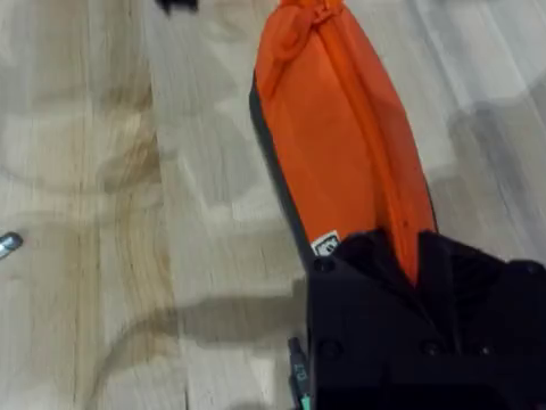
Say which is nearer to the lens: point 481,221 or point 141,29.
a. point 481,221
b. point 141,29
a
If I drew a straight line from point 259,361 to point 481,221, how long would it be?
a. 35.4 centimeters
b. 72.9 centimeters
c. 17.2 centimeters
c
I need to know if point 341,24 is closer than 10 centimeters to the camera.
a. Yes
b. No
b
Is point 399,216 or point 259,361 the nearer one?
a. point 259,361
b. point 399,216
b
